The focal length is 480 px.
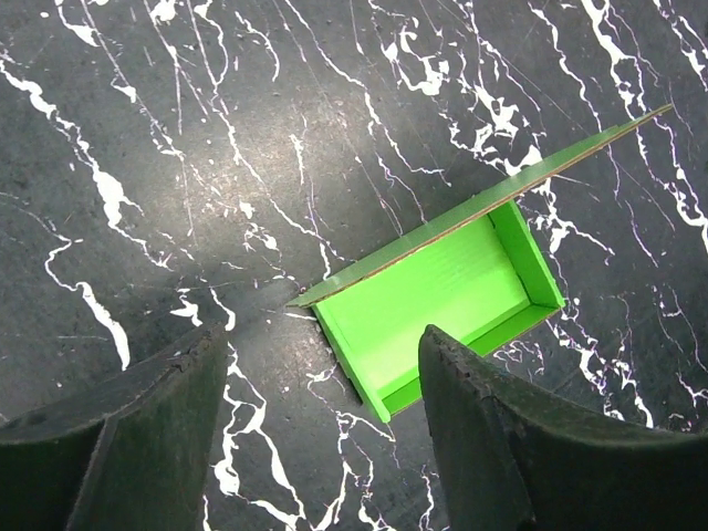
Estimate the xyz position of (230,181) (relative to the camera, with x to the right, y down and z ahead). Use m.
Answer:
(-0.066, -0.045, 0.253)

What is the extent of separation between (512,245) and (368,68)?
0.134 m

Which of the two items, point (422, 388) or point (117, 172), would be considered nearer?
point (422, 388)

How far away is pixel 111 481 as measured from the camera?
66 millimetres

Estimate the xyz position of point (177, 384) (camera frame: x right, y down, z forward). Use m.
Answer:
(-0.036, 0.024, 0.096)

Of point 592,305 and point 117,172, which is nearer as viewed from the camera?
point 117,172

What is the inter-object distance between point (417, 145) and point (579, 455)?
0.817 feet

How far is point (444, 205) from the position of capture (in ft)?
0.957

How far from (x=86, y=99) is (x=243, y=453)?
20.2 centimetres

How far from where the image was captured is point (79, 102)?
0.751 feet

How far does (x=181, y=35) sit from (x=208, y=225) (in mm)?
98

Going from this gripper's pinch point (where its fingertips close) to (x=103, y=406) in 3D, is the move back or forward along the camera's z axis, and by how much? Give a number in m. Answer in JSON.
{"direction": "back", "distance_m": 0.073}

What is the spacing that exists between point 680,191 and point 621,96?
8.2 centimetres

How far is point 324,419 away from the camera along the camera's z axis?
0.273 m

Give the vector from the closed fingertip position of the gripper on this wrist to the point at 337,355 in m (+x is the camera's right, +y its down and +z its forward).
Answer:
(0.001, 0.031, 0.116)

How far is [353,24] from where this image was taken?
271 mm

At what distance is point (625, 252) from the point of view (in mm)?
335

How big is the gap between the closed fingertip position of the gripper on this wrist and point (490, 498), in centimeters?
7.7

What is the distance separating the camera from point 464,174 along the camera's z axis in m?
0.295

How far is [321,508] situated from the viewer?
0.899ft

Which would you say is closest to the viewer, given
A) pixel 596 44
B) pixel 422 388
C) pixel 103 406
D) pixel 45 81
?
pixel 103 406

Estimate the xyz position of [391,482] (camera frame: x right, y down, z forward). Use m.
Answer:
(0.022, 0.131, 0.287)

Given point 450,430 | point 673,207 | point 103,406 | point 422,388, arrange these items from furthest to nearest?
1. point 673,207
2. point 422,388
3. point 450,430
4. point 103,406

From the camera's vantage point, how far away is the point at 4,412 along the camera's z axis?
222 mm

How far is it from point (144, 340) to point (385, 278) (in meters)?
0.135

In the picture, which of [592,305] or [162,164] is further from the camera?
[592,305]

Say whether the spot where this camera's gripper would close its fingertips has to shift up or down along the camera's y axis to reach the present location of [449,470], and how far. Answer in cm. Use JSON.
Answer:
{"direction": "down", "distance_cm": 2.7}
